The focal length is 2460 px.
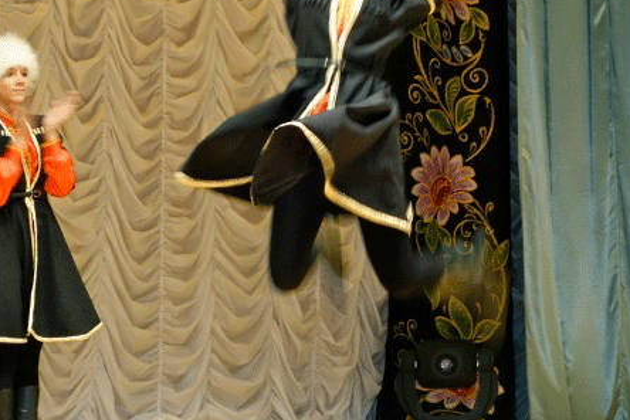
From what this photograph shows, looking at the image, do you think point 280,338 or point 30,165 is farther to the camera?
point 280,338

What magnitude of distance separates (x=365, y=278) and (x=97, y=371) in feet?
5.44

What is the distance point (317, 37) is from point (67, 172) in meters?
2.10

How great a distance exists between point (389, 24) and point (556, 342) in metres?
5.49

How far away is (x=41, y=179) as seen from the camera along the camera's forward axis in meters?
7.83

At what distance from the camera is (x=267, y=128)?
19.5ft

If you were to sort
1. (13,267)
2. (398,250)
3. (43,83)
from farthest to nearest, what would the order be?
(43,83) > (13,267) > (398,250)

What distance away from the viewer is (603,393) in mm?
11328

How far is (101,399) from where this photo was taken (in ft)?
33.1

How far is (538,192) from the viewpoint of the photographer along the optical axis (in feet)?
37.0

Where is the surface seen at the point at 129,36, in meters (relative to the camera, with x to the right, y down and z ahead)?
(-0.78, -0.74, 10.40)

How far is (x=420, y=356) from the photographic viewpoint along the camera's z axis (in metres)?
10.7

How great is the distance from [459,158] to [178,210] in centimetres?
153

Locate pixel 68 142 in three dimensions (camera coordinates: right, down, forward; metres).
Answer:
(-1.01, -0.28, 10.09)

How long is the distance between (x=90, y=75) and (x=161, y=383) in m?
1.32

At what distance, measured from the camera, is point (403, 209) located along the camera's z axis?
5.81 meters

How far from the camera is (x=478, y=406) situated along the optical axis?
10.7m

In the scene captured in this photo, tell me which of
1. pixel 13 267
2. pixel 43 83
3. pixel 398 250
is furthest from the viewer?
pixel 43 83

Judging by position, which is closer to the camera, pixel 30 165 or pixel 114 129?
pixel 30 165

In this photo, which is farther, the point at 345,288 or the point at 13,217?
the point at 345,288

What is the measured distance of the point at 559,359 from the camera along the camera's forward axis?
11.2 m

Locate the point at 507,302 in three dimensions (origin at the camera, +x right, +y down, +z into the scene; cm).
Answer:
(89, 43, 1144)

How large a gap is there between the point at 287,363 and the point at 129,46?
1593 millimetres
